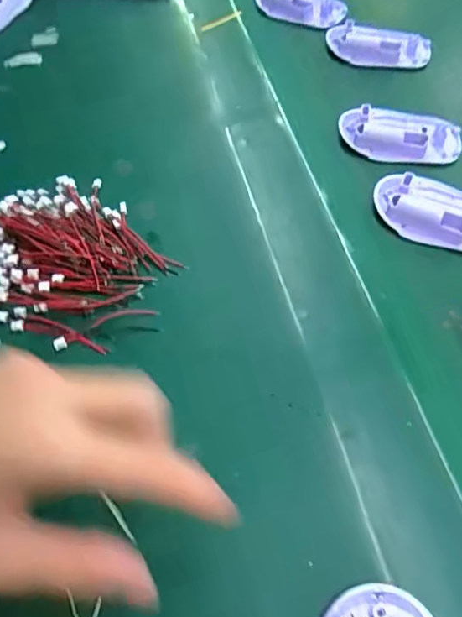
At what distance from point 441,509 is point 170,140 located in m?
0.329

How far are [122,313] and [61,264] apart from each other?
61mm

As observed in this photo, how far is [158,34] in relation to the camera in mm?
507

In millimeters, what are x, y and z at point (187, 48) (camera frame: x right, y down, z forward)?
(-41, -244, 494)

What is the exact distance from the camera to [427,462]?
1.055ft

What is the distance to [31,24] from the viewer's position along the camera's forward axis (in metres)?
0.544

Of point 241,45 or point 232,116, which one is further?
point 241,45

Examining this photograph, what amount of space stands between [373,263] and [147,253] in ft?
0.514

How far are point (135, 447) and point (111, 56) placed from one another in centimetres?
41.6

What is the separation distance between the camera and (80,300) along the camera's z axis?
35.5 cm

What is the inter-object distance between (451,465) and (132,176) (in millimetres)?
298

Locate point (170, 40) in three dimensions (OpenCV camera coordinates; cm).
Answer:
(-5.7, -25.5, 50.0)

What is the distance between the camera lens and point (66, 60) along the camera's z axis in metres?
0.504

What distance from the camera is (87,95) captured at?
0.459m

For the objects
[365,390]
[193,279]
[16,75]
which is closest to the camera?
[365,390]

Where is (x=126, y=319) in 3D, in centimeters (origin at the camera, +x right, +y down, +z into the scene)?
(-6.8, 0.7, 34.6)

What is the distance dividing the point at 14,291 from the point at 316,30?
0.384 m

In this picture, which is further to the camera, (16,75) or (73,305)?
(16,75)

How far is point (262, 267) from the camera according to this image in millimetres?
362

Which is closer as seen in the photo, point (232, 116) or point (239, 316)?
point (239, 316)

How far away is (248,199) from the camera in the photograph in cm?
39.9

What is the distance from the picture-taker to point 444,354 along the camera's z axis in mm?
340

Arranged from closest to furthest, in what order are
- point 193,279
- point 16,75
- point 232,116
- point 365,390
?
point 365,390
point 193,279
point 232,116
point 16,75
